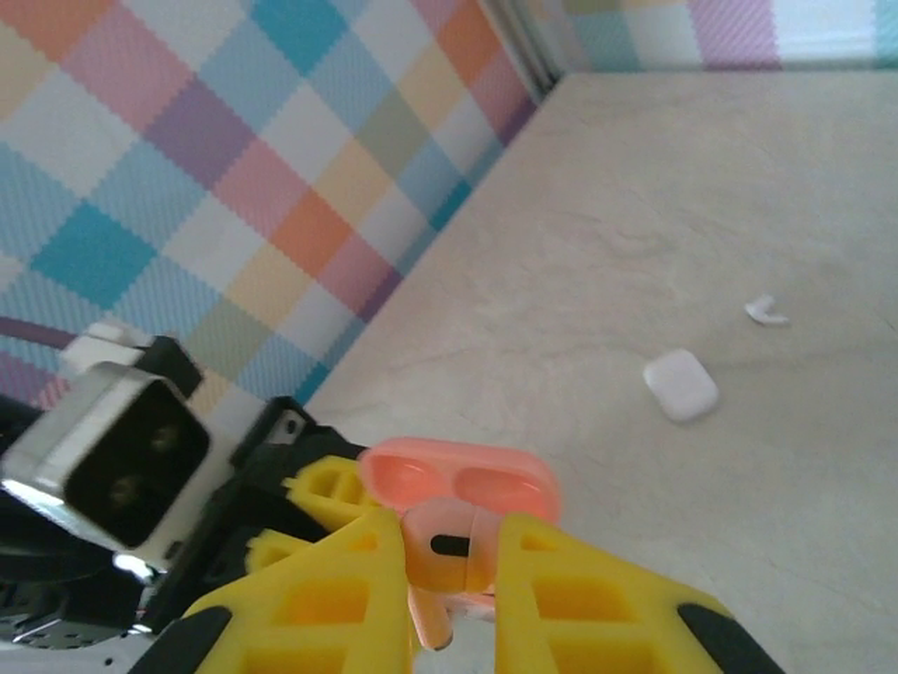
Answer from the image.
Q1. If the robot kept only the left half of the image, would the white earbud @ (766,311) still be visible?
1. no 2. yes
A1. 1.

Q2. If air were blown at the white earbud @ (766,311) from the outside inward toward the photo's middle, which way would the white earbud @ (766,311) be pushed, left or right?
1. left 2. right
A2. 1.

